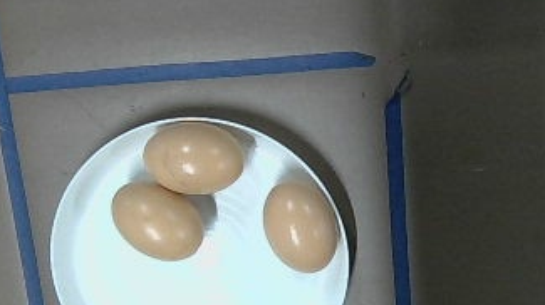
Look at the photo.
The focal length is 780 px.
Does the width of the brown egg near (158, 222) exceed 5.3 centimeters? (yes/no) No.
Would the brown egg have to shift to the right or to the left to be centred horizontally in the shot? Right.
